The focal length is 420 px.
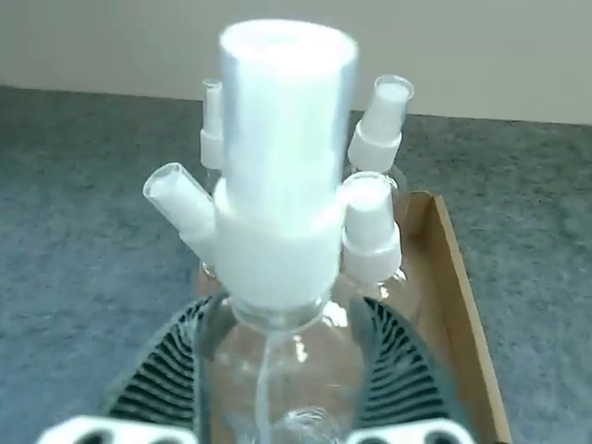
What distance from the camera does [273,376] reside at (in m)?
0.10

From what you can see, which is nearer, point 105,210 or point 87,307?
point 87,307

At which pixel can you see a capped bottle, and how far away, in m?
(370,232), 0.148 m

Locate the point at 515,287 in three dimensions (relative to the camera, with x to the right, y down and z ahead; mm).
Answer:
(135, 42, 269)

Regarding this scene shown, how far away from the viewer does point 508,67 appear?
0.36m

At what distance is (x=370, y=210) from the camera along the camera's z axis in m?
0.14

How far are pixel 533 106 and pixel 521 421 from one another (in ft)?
0.91

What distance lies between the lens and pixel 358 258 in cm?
15.7

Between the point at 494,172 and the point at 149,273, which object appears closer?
the point at 149,273

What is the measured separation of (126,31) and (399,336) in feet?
1.57

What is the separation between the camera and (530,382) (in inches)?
8.98

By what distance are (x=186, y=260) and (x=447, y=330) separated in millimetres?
193

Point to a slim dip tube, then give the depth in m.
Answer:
(262, 370), 0.097 m

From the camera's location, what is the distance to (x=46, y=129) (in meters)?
0.48

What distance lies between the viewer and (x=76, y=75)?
1.714 ft

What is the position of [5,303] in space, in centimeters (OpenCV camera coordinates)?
(-22.5, 6.1, 31.2)

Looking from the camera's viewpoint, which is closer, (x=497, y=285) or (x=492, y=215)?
(x=497, y=285)

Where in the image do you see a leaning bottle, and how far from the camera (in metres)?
(178, 198), 0.158 metres

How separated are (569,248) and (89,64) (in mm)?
534

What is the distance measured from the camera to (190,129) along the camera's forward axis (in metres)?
0.45

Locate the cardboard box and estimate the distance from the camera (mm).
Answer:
(454, 277), 236 mm
